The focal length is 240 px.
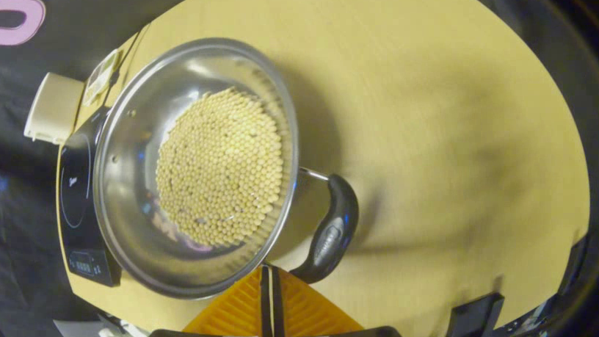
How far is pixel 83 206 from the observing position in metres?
0.28

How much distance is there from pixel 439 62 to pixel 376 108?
10.3cm

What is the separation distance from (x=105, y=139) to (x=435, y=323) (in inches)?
17.70

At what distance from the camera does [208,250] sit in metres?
0.23

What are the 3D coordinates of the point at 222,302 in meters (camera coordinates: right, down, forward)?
(-0.036, 0.074, 0.093)

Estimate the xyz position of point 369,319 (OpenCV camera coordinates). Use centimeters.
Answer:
(7.4, 16.1, 17.7)

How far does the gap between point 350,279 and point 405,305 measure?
0.07m

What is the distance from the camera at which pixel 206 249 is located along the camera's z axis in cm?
23.4

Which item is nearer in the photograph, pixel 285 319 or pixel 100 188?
pixel 285 319

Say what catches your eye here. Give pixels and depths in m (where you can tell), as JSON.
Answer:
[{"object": "steel pot", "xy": [131, 158], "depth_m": 0.260}, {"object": "black clamp", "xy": [471, 322]}, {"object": "black induction cooktop", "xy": [77, 202], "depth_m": 0.290}]

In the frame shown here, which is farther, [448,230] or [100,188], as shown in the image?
[100,188]

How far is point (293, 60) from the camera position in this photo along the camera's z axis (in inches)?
9.95

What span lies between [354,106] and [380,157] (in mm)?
63

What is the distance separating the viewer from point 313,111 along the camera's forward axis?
0.23 meters

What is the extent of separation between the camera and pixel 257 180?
0.772 ft

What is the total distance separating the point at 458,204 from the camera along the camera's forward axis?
174mm

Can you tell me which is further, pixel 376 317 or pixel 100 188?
pixel 100 188

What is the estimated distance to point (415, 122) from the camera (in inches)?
7.84
